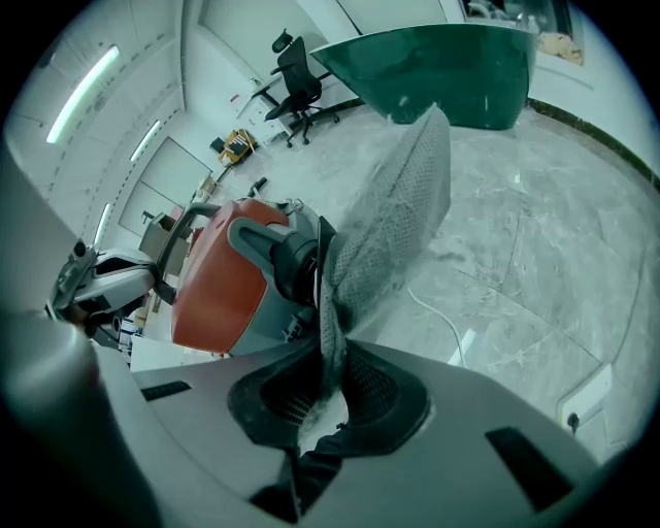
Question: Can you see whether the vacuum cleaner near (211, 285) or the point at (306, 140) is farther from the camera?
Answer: the point at (306, 140)

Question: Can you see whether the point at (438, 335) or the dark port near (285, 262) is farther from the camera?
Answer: the point at (438, 335)

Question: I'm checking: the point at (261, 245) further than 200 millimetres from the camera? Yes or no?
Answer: no

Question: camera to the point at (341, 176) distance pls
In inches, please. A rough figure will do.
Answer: approximately 32 inches

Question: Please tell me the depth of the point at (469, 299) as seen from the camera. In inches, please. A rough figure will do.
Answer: approximately 13 inches

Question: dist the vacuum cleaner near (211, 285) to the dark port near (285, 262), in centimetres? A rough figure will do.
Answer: approximately 7 centimetres

